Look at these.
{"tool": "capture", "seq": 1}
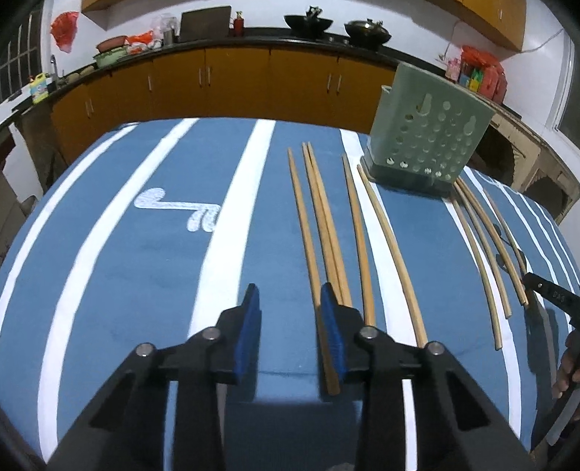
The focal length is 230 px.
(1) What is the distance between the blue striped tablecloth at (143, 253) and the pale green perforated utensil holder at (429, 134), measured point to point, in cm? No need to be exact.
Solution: 30
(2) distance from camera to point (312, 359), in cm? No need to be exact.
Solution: 12
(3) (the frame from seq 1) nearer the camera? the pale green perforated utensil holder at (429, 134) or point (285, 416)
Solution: point (285, 416)
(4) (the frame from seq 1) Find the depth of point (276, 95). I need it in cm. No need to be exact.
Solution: 117
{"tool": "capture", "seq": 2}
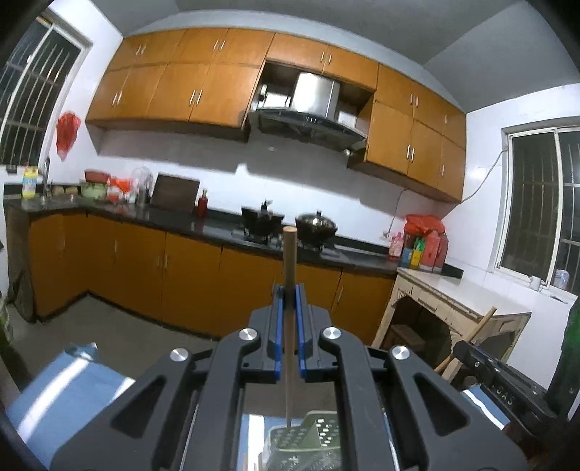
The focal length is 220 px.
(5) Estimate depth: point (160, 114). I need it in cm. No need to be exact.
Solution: 130
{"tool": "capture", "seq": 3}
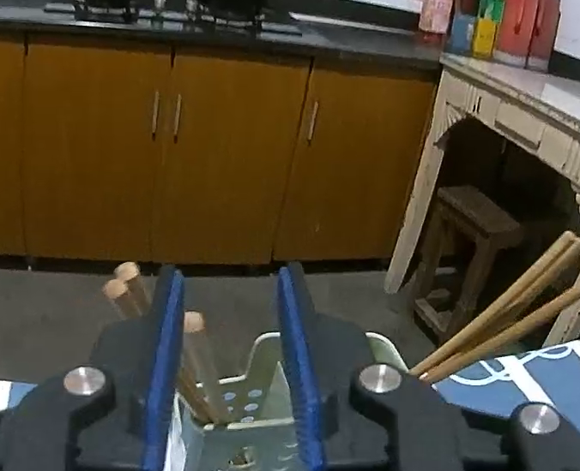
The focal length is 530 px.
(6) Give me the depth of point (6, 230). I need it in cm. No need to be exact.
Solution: 138
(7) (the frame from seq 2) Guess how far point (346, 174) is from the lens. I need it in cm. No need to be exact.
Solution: 188
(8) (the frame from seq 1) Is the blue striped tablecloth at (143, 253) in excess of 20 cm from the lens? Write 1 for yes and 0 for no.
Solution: 0
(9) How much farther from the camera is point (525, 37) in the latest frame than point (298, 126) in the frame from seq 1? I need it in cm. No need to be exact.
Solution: 144
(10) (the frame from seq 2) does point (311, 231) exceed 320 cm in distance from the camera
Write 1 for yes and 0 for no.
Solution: 0
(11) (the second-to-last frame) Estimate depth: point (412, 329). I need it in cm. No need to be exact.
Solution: 122
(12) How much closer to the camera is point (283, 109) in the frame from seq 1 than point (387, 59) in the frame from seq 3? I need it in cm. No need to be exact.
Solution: 19
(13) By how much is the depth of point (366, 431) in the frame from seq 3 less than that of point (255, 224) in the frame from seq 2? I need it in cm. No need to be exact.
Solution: 142
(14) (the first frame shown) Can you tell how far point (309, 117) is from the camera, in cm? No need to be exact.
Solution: 127
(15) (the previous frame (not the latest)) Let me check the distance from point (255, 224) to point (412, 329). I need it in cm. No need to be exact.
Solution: 129
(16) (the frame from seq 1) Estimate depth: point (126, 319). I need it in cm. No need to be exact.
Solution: 12
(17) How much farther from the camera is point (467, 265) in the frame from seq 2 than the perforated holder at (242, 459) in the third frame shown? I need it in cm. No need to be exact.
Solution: 120
